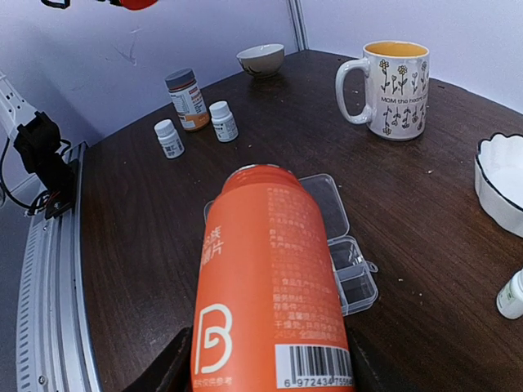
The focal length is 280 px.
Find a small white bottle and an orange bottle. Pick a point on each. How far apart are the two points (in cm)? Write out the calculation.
Small white bottle: at (224, 122), depth ≈ 40.8 cm
Orange bottle: at (270, 330), depth ≈ 6.4 cm
Offset across the image ≈ 15.6 cm
Depth offset = 40.8 - 6.4 = 34.4 cm
Distance = √(offset across the image² + depth offset²) = √(15.6² + 34.4²) = 37.8 cm
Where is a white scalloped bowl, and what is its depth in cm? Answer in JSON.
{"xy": [500, 154], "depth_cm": 24.2}
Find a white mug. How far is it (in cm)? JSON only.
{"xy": [395, 65], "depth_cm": 27.0}
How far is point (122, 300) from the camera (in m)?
0.248
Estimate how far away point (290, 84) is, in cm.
56.6
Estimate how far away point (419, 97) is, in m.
0.293
